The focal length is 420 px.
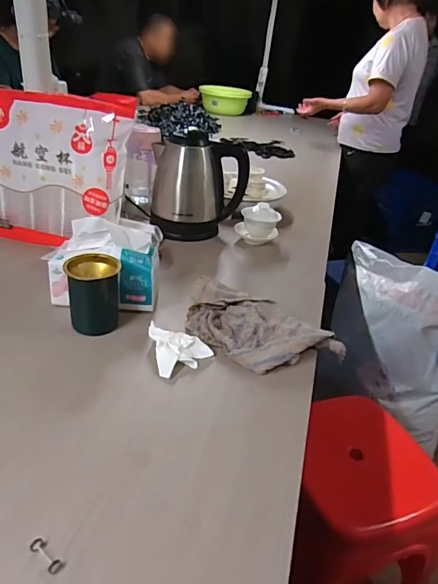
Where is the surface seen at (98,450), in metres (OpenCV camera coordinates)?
(-0.129, 0.170, 0.451)

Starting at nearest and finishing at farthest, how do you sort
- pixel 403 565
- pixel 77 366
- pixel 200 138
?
1. pixel 77 366
2. pixel 200 138
3. pixel 403 565

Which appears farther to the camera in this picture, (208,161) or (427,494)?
(208,161)

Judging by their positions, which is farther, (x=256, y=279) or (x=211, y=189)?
(x=211, y=189)

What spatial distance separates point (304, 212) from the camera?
3.817ft

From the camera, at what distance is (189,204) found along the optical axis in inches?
36.40

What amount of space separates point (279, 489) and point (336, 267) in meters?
1.072

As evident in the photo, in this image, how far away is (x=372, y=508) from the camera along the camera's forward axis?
72.7 cm

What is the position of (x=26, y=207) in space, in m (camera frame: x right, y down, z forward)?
(-0.380, -0.167, 0.832)

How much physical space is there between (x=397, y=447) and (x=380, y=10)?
1.882 metres

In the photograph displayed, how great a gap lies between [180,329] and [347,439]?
0.428m

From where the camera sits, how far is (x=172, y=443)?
470 mm

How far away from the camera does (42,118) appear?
2.442ft

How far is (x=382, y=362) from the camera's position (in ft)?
3.472

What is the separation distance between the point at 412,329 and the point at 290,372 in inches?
21.63

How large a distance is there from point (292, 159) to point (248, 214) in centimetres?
93.2

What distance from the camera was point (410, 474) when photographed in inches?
31.00

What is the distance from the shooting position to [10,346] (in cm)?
58.8

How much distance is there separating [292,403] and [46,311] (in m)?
0.401

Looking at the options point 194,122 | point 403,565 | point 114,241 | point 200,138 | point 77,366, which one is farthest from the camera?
point 194,122

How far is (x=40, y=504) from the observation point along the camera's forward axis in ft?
1.300

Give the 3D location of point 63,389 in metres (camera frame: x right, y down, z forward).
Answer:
(-0.194, 0.121, 0.523)

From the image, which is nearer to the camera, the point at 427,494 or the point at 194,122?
the point at 427,494
